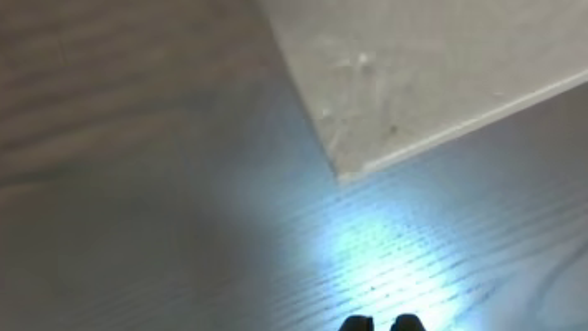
Of the spot at pixel column 380, row 62 and the spot at pixel column 227, row 214, nearest the camera position is the spot at pixel column 380, row 62.
The distance of the spot at pixel column 426, row 272 from the spot at pixel column 227, row 214 is about 0.125m.
Seen from the camera, the spot at pixel column 426, row 272 lies at a depth of 0.328m.
The Euclidean distance from the spot at pixel column 19, row 321 to the spot at pixel column 380, row 62 measures 0.258m.
The distance between the lens and the spot at pixel column 209, row 292 is 0.325m.
The spot at pixel column 80, row 249 has a depth from the camera of 0.315m.
A straight line from the spot at pixel column 209, row 292 to the spot at pixel column 206, row 47 would be 0.140m long.
The z-distance from the camera to the spot at pixel column 19, row 321 is 0.325m.
